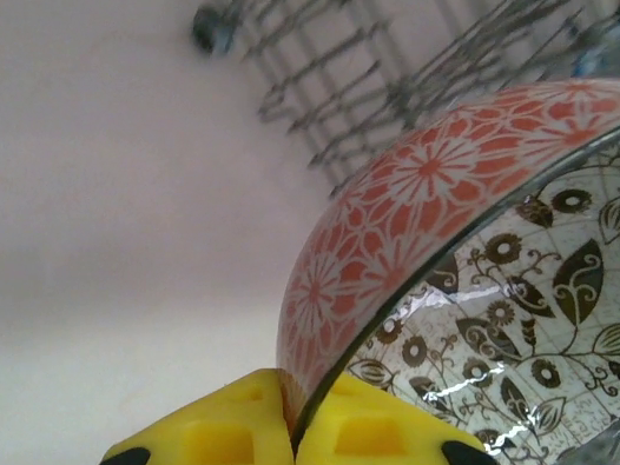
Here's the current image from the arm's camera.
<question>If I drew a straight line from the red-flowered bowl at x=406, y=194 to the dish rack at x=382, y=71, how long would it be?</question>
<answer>372 mm</answer>
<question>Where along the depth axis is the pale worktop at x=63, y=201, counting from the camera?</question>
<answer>281 mm</answer>
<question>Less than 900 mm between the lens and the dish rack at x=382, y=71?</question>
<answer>yes</answer>
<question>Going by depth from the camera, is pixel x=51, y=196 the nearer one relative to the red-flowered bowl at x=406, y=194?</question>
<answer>no</answer>
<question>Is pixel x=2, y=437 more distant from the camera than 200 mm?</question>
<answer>yes</answer>
